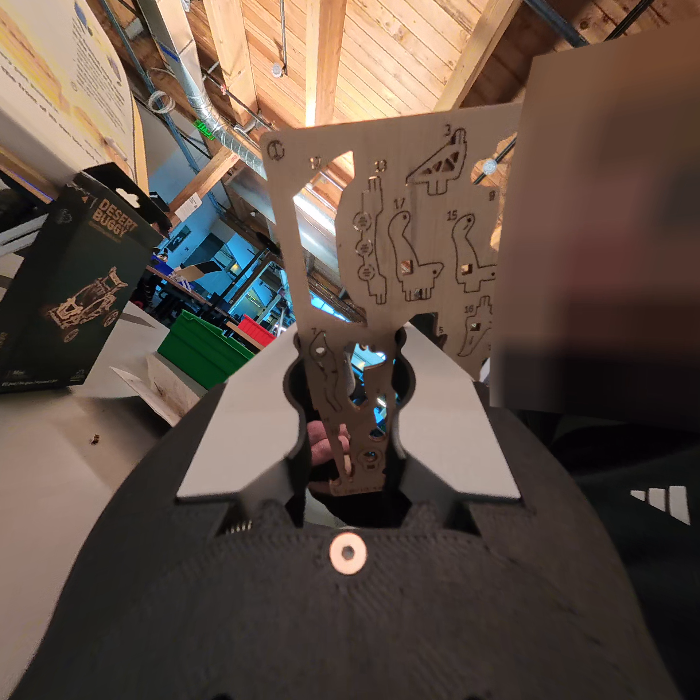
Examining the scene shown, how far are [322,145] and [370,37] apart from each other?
3.606 m

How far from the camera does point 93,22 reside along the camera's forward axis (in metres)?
0.327

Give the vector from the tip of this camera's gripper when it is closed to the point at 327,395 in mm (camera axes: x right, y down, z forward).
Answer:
(-10, 35, -22)

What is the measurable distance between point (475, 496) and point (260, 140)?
10.9cm

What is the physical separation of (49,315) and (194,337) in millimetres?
387

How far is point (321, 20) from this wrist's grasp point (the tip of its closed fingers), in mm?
3436

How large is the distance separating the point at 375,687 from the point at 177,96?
6.267 m

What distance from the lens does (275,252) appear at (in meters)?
4.081

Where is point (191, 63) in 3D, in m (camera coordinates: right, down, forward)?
(-1.737, -3.151, 3.227)

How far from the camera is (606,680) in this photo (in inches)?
1.47

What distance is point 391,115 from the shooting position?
3.085 meters

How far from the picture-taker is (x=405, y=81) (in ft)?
8.753

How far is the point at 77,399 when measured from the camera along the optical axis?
0.956ft

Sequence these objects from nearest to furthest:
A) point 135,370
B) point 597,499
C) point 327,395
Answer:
point 327,395 < point 597,499 < point 135,370

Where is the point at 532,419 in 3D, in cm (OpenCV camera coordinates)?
(21.6, 8.2, 34.8)

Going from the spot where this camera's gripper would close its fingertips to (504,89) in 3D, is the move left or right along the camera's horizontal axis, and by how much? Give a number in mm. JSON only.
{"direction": "right", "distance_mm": 1164}

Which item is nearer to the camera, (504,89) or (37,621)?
(37,621)

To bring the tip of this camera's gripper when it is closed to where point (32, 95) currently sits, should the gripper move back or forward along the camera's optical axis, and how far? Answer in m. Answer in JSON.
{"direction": "forward", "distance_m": 0.075}

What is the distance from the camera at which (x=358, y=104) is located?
3192mm

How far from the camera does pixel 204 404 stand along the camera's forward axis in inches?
3.31

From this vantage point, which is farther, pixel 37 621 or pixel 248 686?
pixel 37 621

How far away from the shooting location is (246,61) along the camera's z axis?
3.581 metres

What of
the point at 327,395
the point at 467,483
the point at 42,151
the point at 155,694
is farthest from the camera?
the point at 42,151

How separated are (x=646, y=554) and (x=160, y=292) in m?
4.953

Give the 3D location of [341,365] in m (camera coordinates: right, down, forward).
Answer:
(-0.003, 0.006, 0.123)

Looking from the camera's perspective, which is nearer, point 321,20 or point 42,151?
point 42,151

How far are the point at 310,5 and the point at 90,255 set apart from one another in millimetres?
3310
